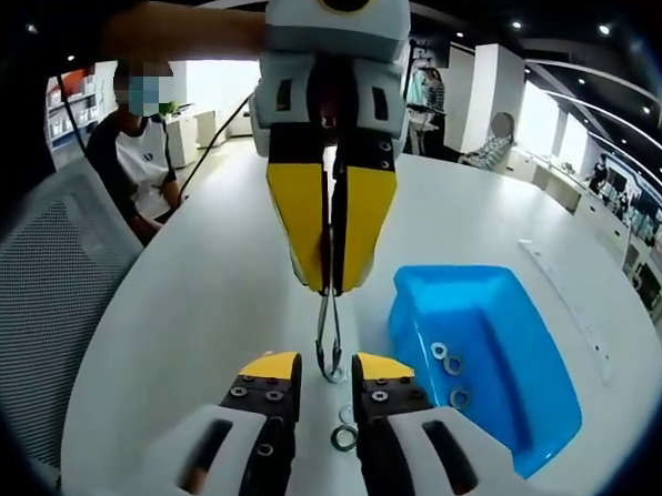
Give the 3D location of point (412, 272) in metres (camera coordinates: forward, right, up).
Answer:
(0.163, 0.059, -0.018)

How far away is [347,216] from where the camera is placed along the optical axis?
3.23 inches

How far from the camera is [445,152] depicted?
198.0 cm

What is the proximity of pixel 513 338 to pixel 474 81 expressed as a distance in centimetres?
461.7

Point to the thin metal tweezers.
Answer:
(331, 331)

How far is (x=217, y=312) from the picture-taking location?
0.589 feet

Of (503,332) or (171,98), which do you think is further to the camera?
(171,98)

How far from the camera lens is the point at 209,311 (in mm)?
180

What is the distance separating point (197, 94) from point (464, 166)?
4.50 metres

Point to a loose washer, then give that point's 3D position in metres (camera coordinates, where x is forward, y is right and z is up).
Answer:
[344, 436], at (0.111, 0.009, -0.117)

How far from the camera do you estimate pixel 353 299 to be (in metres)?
0.20

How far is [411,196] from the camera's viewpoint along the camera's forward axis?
0.40 m

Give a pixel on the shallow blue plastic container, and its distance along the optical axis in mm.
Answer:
(507, 279), 168 mm

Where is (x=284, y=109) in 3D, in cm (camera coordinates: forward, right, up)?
(8.9, -2.0, 6.1)

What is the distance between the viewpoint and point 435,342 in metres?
0.17

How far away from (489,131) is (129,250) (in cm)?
427.3

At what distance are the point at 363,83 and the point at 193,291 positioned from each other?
0.712ft

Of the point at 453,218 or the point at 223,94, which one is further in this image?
the point at 223,94

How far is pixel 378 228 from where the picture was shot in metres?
0.08

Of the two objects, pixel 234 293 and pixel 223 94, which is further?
pixel 223 94
